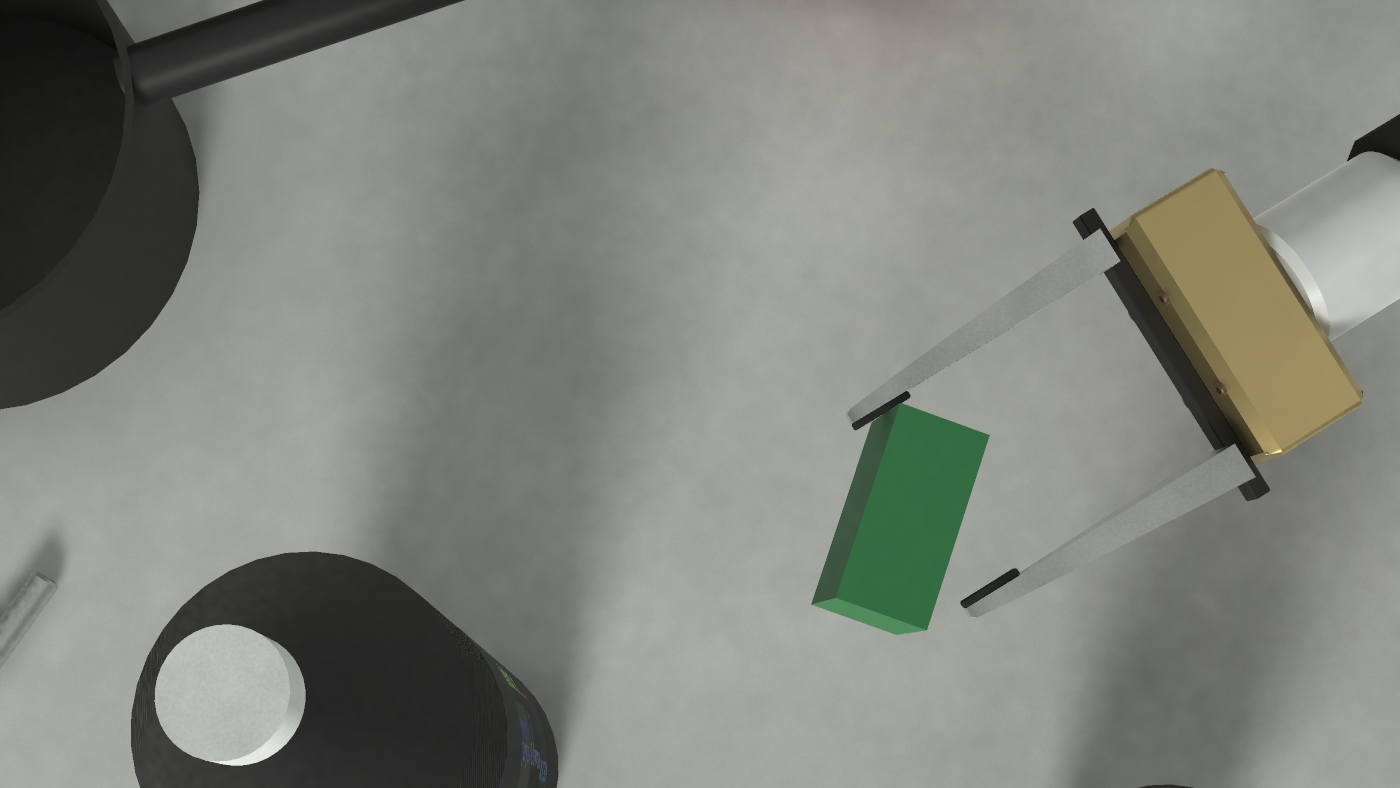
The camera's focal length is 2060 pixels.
### Which sits in front relative to the camera, the block near column 900, row 520 or the bottle near column 329, row 689? Answer in a sentence.
Comparing the block near column 900, row 520 and the bottle near column 329, row 689, the smaller distance from the camera belongs to the bottle.

### Which sits in front relative to the camera, the spot at pixel column 50, row 117 or the spot at pixel column 322, row 613? Answer in a sentence.
Comparing the spot at pixel column 50, row 117 and the spot at pixel column 322, row 613, the smaller distance from the camera belongs to the spot at pixel column 322, row 613.

### the camera and the spot at pixel column 770, row 282 less than 20in apart?
No

### What depth does the camera see the spot at pixel column 80, row 273 at? Report lengths in inches. Answer in a sentence.
The spot at pixel column 80, row 273 appears at a camera distance of 28.2in.

### Straight-line distance, the block near column 900, row 520 to the bottle near column 329, row 689? Report lengths in inches. Answer in a sentence.
The distance from the block near column 900, row 520 to the bottle near column 329, row 689 is 8.2in.

### What's the camera's distance to the spot at pixel column 1157, row 375? Report lengths in inches. Answer in a sentence.
From where the picture was taken, the spot at pixel column 1157, row 375 is about 30.8in away.

### I want to know how far the spot at pixel column 884, row 109 is from the camera. Report lengths in inches. Answer in a sentence.
The camera sees the spot at pixel column 884, row 109 at a depth of 31.9in.

### Depth reading at the spot at pixel column 49, row 256? Report lengths in inches. Answer in a sentence.
The camera is separated from the spot at pixel column 49, row 256 by 31.6in.

